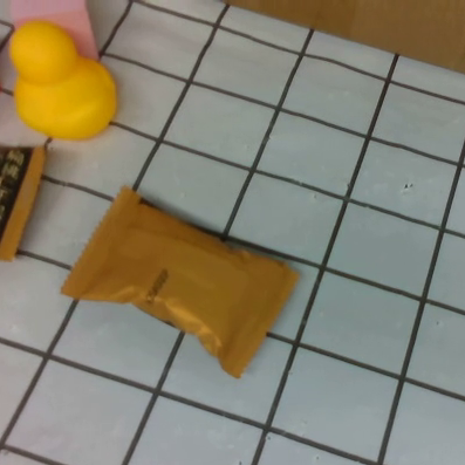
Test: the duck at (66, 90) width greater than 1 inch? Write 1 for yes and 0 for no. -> 1
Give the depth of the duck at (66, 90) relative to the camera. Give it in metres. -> 0.329 metres
